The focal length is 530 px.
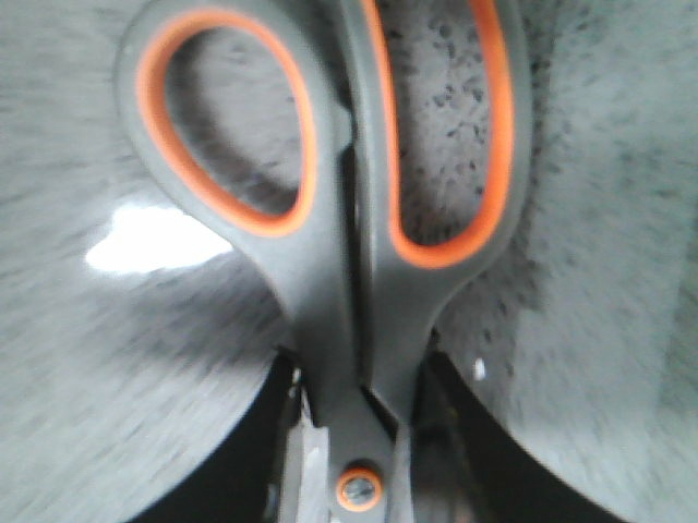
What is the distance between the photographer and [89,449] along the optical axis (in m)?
0.098

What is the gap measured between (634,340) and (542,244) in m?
0.035

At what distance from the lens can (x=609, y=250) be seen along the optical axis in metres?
0.127

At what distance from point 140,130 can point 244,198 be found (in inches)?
1.05

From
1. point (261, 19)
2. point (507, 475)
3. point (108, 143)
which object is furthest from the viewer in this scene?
point (108, 143)

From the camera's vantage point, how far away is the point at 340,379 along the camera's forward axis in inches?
4.10

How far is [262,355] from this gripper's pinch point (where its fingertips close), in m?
0.026

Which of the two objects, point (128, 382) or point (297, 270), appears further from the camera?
point (128, 382)

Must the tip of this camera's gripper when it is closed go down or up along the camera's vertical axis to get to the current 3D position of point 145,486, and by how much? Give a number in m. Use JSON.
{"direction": "down", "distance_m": 0.028}

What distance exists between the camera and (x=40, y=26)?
0.353 ft

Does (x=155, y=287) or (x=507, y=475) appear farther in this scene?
(x=155, y=287)

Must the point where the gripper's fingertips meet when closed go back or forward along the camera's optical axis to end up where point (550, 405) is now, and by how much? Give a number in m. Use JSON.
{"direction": "forward", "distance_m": 0.019}

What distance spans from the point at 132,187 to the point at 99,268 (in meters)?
0.020

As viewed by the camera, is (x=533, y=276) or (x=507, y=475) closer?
(x=507, y=475)

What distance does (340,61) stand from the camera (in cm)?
9.7

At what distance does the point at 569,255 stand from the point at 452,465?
0.231ft

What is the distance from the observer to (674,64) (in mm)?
117

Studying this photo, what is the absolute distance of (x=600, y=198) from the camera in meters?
0.124

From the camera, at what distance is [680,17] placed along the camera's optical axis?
0.114 m

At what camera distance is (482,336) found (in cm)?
13.1

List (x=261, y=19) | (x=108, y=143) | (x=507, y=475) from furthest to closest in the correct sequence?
(x=108, y=143) → (x=261, y=19) → (x=507, y=475)

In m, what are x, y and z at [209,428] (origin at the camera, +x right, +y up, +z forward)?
(-0.036, -0.044, 0.133)

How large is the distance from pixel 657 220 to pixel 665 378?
4.2 cm

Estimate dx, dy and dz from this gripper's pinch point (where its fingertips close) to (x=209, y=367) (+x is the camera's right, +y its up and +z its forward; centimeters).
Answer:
(-3.5, 0.3, 1.2)

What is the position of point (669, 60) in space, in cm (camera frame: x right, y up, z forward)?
(6.8, 4.1, 11.6)

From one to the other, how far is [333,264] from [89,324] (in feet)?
0.214

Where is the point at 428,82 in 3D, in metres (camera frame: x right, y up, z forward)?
(0.016, 0.035, 0.112)
